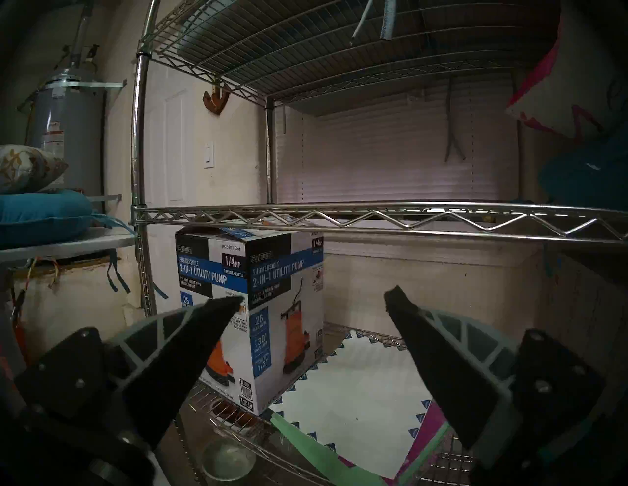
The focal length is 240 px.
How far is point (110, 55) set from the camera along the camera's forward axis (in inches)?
62.60

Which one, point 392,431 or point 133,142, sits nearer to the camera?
point 392,431

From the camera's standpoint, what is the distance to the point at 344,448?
11.87 inches

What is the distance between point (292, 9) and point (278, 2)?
0.03 meters

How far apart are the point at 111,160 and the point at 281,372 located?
6.973 feet

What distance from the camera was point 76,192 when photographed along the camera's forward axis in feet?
1.26

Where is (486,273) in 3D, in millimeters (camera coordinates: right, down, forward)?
(477, 96, 595)

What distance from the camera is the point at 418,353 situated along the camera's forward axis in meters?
0.08

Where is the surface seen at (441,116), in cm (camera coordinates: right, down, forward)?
(38.3, -35.5, 64.5)

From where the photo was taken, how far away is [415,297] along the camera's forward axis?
0.69 m

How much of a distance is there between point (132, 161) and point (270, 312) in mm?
399

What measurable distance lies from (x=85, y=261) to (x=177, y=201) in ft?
3.62

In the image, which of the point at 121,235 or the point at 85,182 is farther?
the point at 85,182

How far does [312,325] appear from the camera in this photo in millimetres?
533

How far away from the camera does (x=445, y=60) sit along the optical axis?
49.7 centimetres

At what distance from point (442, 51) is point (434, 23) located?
0.11 metres

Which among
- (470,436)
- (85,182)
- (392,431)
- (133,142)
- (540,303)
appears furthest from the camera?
(85,182)

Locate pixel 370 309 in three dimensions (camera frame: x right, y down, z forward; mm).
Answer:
(194, 232, 758)

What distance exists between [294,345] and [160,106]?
5.088 feet

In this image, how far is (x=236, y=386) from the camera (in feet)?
1.34

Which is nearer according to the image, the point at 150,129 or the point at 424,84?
the point at 424,84

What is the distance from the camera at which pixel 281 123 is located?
0.93 m

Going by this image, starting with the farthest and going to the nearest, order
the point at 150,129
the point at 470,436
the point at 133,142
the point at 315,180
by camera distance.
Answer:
the point at 150,129, the point at 315,180, the point at 133,142, the point at 470,436
